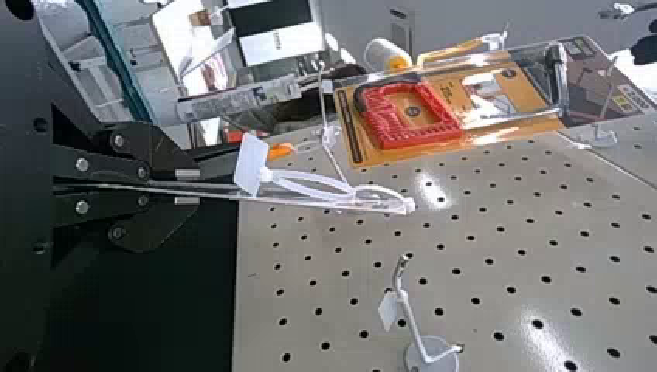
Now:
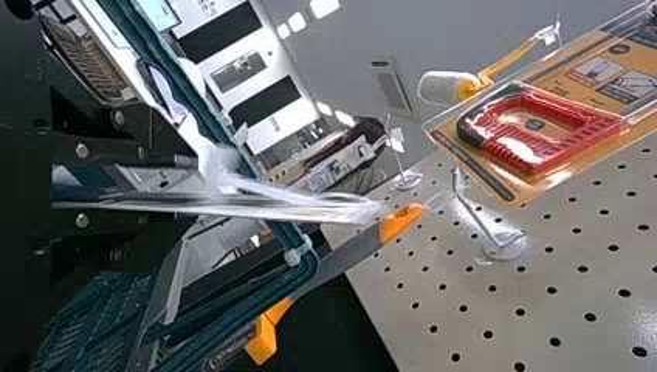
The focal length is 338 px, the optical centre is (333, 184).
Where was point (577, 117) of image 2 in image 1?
[439, 115]
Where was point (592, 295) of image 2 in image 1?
[388, 250]
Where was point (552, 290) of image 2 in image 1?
[368, 241]
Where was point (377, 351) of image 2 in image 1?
[233, 249]
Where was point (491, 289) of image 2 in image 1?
[331, 229]
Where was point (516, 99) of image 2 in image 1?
[408, 86]
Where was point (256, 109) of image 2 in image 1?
[262, 18]
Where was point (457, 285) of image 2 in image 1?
[310, 219]
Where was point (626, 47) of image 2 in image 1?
[514, 73]
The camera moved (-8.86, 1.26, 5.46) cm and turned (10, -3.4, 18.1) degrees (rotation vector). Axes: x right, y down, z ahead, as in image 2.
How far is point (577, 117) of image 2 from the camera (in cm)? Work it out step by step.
Same point in image 1: (439, 115)
Lens distortion: small
With the camera's turn undone = (439, 115) rotated by (-10, 3.4, -18.1) degrees = (440, 141)
Disparity in x = 440 − 577 = -137 px
Pixels from centre = 440 − 333 = 107 px
Depth = (focal length × move right − pixels from centre × move ahead) / disparity = (338 × (-8.86) − 107 × 5.46) / (-137) = (-2994.68 − 584.22) / (-137) = -3578.9 / (-137) = 26.1 cm
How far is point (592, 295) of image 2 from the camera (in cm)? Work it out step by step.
Same point in image 1: (388, 250)
Lens distortion: small
With the camera's turn undone = (388, 250) rotated by (-10, 3.4, -18.1) degrees = (440, 289)
Disparity in x = 440 − 592 = -152 px
Pixels from centre = 440 − 333 = 107 px
Depth = (focal length × move right − pixels from centre × move ahead) / disparity = (338 × (-8.86) − 107 × 5.46) / (-152) = (-2994.68 − 584.22) / (-152) = -3578.9 / (-152) = 23.5 cm
